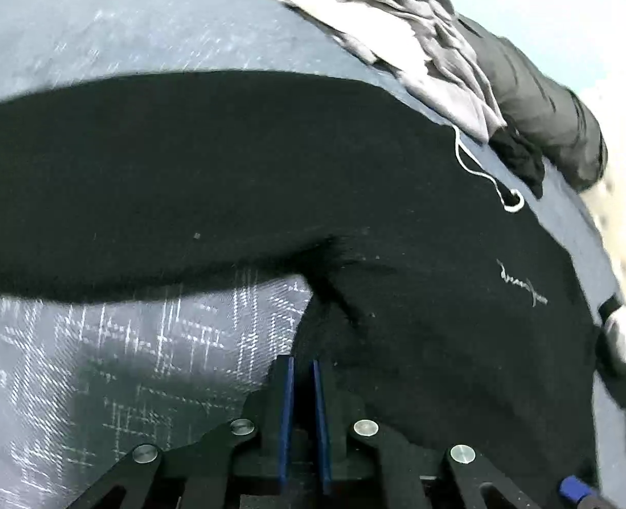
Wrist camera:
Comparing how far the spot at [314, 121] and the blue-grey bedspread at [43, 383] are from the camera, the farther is the spot at [314, 121].
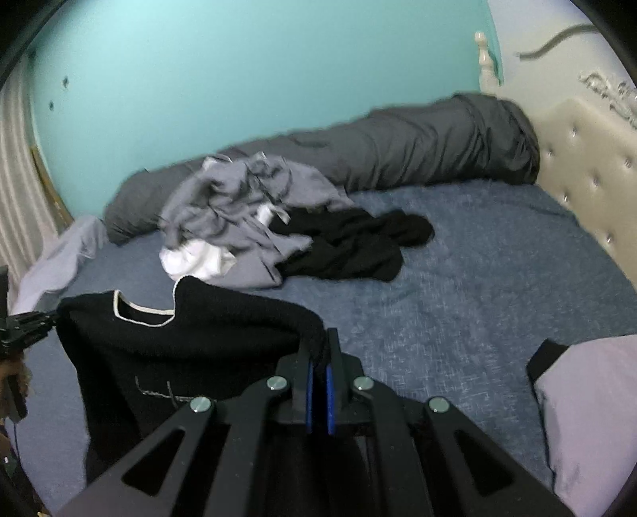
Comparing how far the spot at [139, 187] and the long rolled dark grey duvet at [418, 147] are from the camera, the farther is the spot at [139, 187].
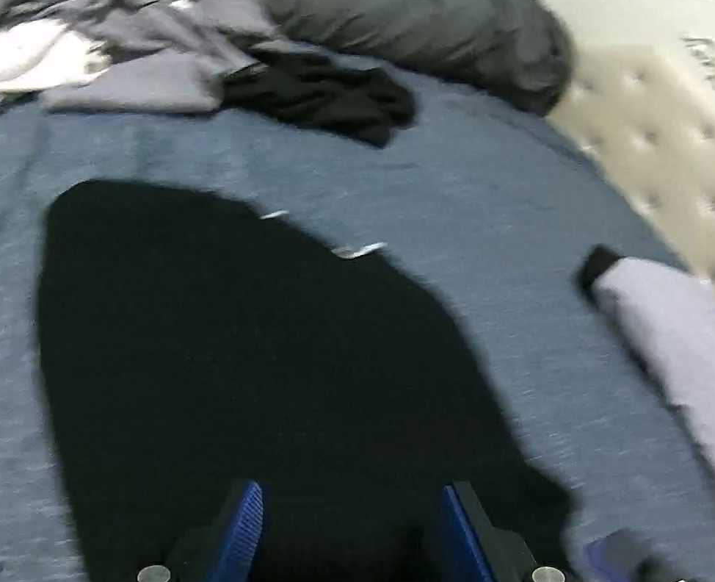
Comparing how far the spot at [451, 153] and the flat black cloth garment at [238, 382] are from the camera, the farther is the spot at [451, 153].
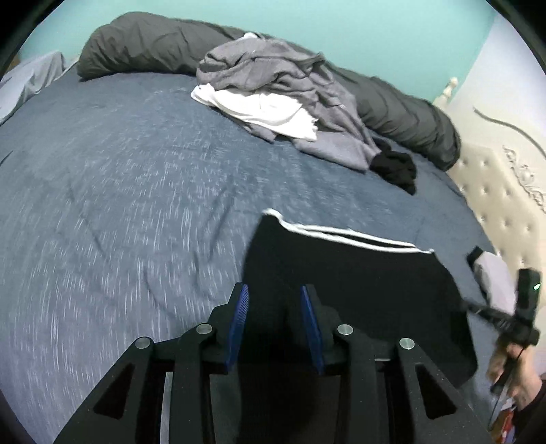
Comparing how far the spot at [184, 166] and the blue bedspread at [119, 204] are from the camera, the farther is the spot at [184, 166].
